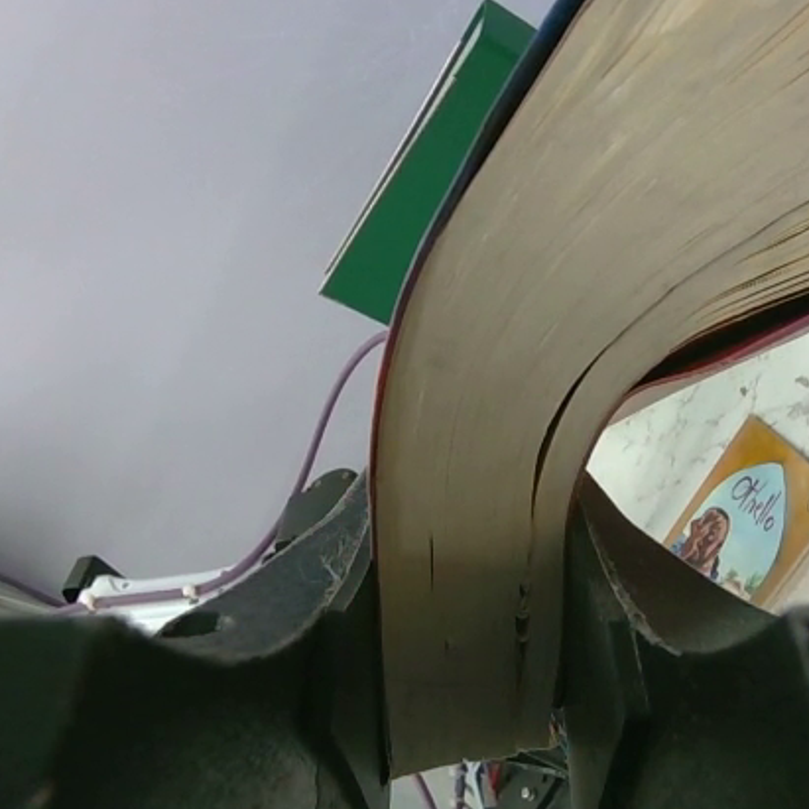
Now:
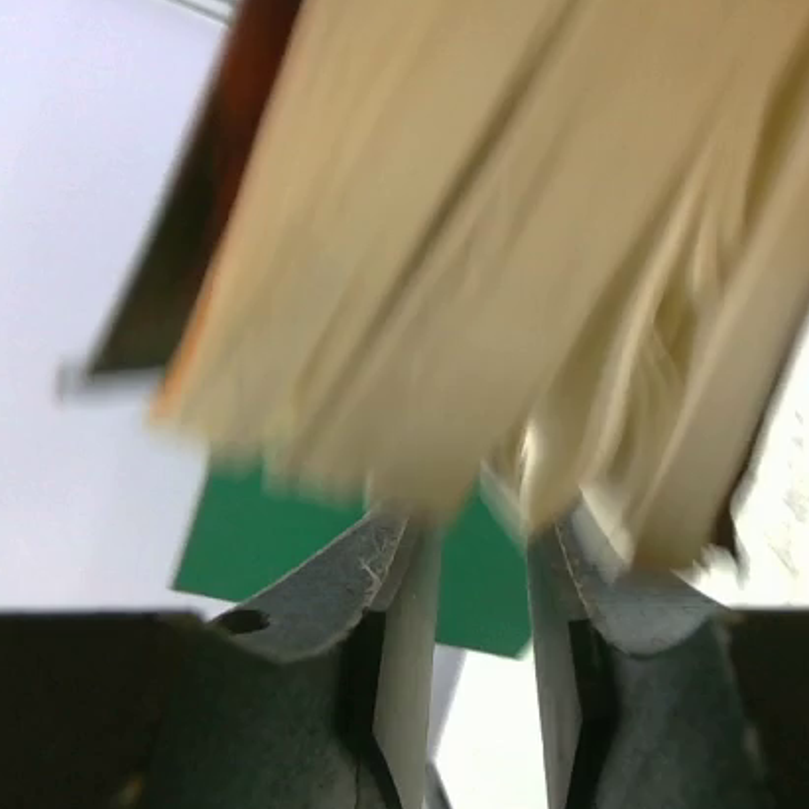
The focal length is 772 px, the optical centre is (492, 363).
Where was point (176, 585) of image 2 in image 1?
[325, 292]
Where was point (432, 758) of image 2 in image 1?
hidden
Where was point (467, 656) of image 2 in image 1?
hidden
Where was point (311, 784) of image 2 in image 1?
on the gripper
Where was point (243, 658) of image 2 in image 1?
on the gripper
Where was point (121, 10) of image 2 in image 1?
out of view
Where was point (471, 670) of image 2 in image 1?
hidden
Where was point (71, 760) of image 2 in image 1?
on the gripper
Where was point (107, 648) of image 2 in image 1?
on the gripper
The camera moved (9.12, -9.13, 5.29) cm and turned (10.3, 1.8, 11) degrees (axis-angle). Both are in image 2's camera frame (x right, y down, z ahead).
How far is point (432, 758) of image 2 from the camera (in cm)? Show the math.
Match in image 1: hidden, so can't triangulate
Depth by eye ≈ 84.8 cm
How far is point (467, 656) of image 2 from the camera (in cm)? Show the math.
Match in image 1: hidden, so can't triangulate
Depth by eye ≈ 82.3 cm
